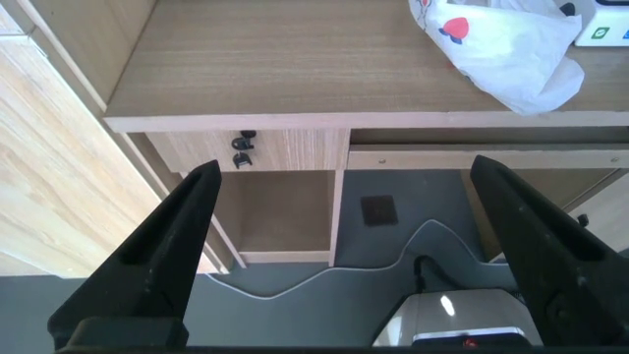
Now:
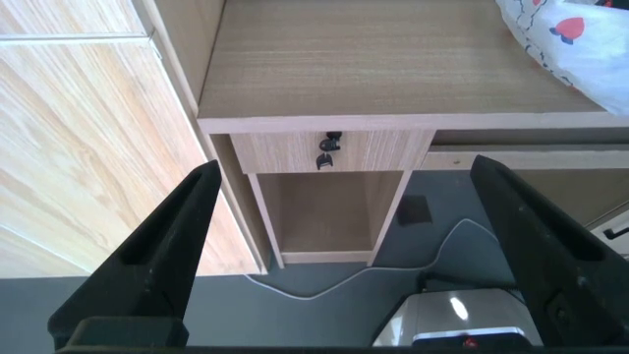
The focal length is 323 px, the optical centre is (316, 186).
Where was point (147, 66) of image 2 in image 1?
[35, 64]
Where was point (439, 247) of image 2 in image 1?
[402, 247]
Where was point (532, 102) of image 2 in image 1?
[439, 101]
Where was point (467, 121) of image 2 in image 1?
[373, 119]
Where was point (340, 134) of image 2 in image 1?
[254, 132]
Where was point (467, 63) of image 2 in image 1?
[383, 62]
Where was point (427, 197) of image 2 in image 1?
[393, 197]
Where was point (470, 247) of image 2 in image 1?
[432, 247]
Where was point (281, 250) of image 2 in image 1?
[239, 249]
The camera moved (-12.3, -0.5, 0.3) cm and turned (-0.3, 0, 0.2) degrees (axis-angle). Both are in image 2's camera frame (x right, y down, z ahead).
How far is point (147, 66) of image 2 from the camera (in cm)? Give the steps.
Same point in image 1: (35, 64)
Lens distortion: small
Corrected for the turn = (35, 64) rotated by (0.3, 0, -0.2) degrees = (34, 63)
Disparity in x = 34 − 147 = -113 px
Pixels from centre = 34 − 316 = -282 px
Depth = (focal length × move right − pixels from centre × move ahead) / disparity = (323 × (-12.3) − (-282) × 0.3) / (-113) = (-3972.9 − (-84.6)) / (-113) = -3888.3 / (-113) = 34.4 cm
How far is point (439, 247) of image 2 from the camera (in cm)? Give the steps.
Same point in image 1: (402, 247)
Lens distortion: small
Corrected for the turn = (402, 247) rotated by (0.3, 0, -0.2) degrees = (402, 245)
Disparity in x = 402 − 439 = -37 px
Pixels from centre = 402 − 316 = 86 px
Depth = (focal length × move right − pixels from centre × move ahead) / disparity = (323 × (-12.3) − 86 × 0.3) / (-37) = (-3972.9 − 25.8) / (-37) = -3998.7 / (-37) = 108.1 cm
